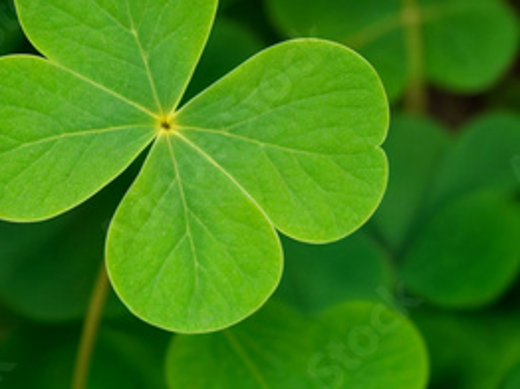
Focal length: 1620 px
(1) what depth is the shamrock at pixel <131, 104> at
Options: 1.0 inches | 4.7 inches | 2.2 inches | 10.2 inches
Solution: 4.7 inches
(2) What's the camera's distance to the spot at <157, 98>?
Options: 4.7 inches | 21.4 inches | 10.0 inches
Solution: 4.7 inches
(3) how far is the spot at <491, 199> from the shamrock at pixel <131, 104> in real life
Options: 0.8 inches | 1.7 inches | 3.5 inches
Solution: 1.7 inches
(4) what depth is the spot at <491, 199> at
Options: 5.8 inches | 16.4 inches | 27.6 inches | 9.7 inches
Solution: 5.8 inches
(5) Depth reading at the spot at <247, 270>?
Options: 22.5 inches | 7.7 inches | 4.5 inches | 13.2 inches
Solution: 4.5 inches
